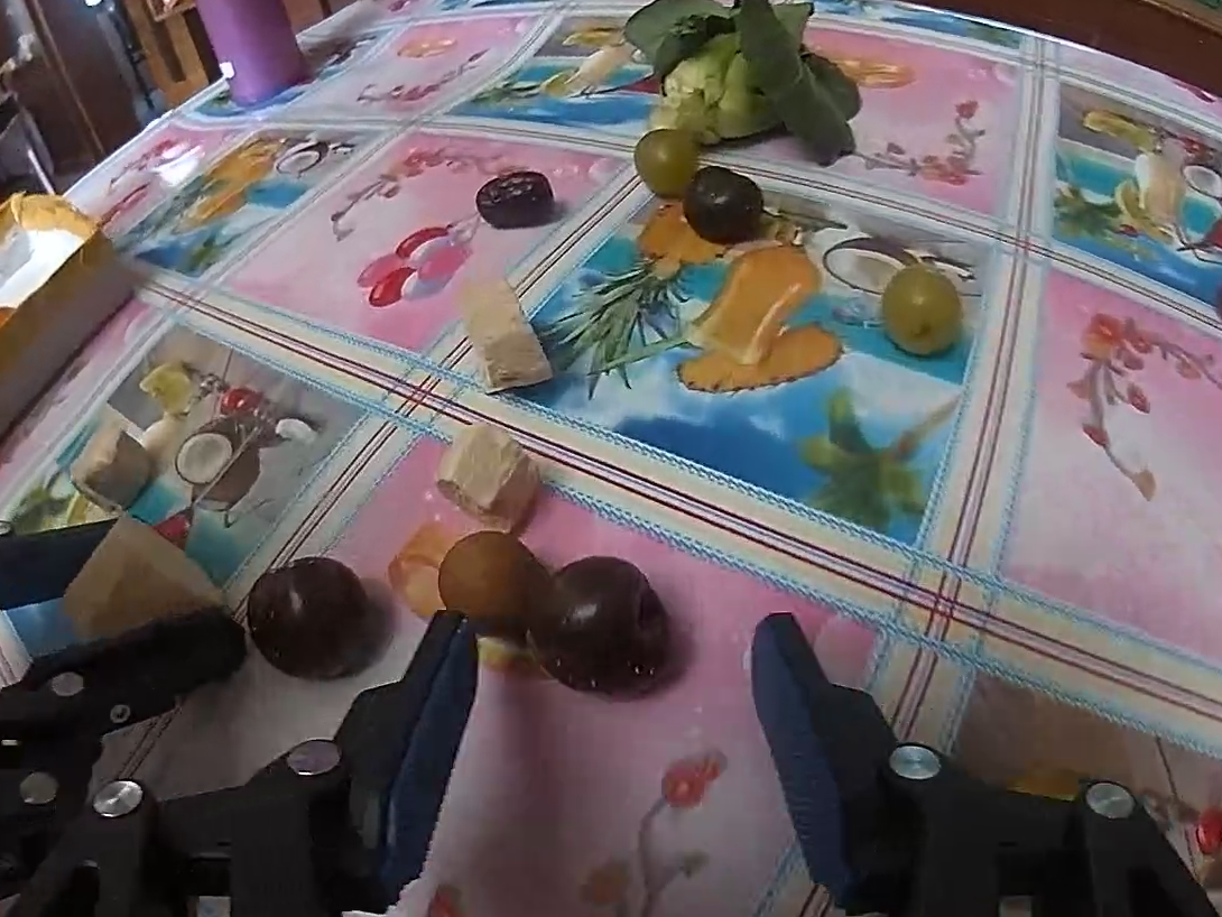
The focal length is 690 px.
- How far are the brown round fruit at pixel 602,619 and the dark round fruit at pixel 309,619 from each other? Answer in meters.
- About 0.061 meters.
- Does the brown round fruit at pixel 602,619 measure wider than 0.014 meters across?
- yes
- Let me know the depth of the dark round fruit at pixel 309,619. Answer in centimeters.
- The dark round fruit at pixel 309,619 sits about 12.9 centimeters away.
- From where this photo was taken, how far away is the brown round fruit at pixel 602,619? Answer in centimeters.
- I'd estimate 11.7 centimeters.
